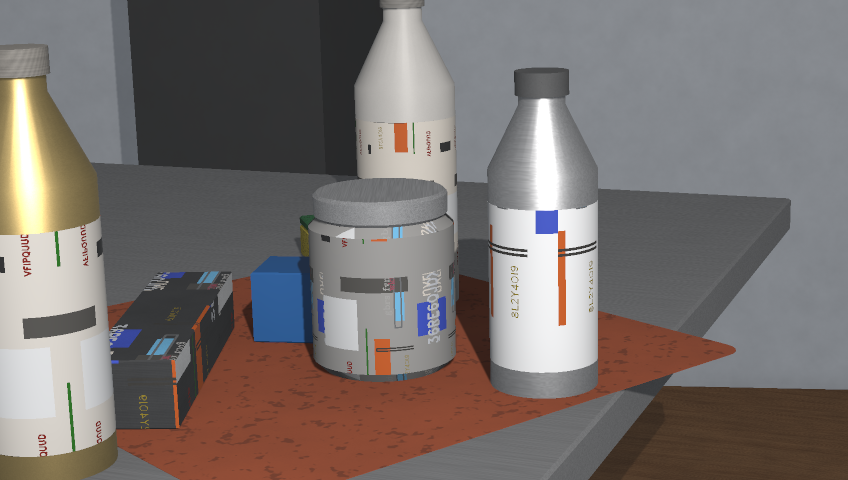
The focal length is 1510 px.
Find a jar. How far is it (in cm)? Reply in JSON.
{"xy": [382, 279], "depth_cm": 84.8}
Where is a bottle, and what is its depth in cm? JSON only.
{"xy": [543, 246], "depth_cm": 81.2}
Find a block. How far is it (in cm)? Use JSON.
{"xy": [282, 300], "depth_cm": 94.2}
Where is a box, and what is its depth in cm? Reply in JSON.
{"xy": [169, 347], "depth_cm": 81.2}
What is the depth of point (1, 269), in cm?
70.2
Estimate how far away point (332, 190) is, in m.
0.881
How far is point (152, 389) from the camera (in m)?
0.794
